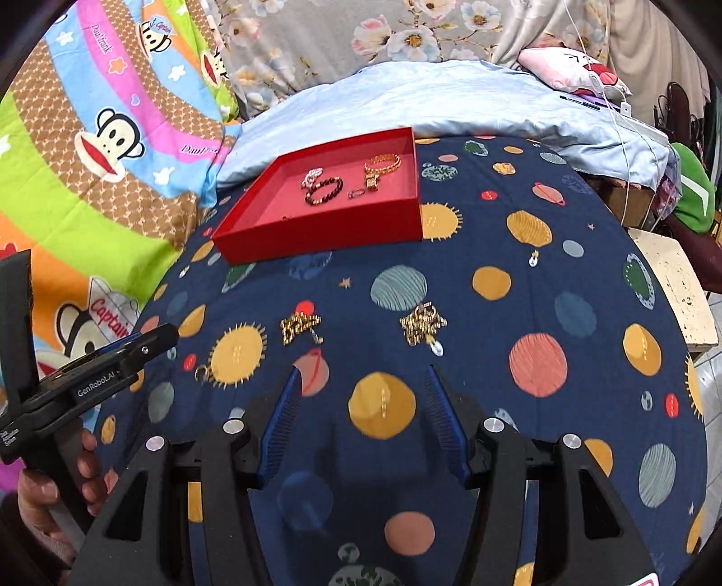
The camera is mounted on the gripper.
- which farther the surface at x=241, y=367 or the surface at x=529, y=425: the surface at x=241, y=367
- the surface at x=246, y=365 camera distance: 23 cm
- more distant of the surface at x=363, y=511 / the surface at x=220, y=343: the surface at x=220, y=343
